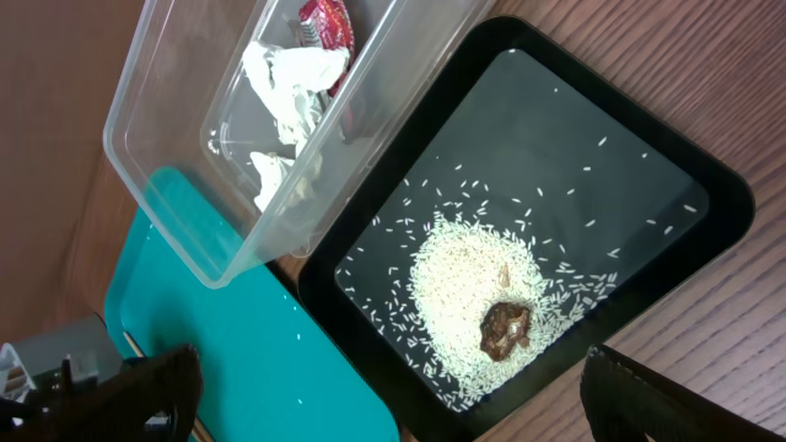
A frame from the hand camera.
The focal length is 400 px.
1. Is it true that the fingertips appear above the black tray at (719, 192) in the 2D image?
no
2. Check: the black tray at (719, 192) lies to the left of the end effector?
no
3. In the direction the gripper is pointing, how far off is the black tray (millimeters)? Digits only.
144
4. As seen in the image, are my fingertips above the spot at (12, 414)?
yes
